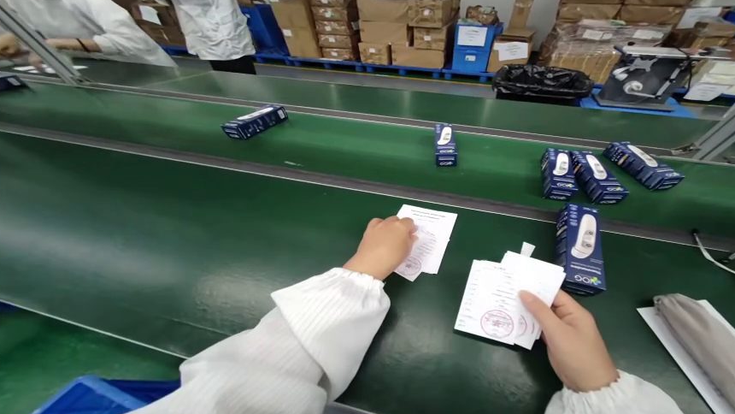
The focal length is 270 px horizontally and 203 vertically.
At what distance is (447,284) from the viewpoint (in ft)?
1.247

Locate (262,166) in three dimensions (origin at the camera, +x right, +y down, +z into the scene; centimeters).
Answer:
(-20.9, -11.5, 62.4)

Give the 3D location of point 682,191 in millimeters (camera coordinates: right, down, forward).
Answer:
(688, -37, 448)

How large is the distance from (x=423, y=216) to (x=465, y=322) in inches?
8.72

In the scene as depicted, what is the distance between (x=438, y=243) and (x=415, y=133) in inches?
16.30

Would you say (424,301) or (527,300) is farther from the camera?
(424,301)

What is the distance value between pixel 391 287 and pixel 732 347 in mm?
391

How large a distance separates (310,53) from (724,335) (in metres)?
4.477

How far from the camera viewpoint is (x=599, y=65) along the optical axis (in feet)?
7.049

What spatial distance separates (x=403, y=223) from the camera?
1.240ft

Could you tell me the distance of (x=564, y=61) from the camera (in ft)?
7.599

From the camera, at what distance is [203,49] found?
66.49 inches

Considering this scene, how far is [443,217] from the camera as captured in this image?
1.511ft

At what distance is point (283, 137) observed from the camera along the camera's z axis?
2.480 feet

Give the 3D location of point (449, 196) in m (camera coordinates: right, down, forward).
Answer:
(0.153, -0.024, 0.479)

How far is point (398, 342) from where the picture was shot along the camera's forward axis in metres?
0.349

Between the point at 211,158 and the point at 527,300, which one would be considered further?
the point at 211,158

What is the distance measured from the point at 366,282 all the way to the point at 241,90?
2173 millimetres

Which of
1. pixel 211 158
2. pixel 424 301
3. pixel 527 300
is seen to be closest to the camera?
pixel 527 300

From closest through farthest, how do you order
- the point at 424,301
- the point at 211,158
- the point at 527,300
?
the point at 527,300 < the point at 424,301 < the point at 211,158

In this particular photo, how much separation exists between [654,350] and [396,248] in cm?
34.9

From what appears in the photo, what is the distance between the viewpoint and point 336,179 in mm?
572
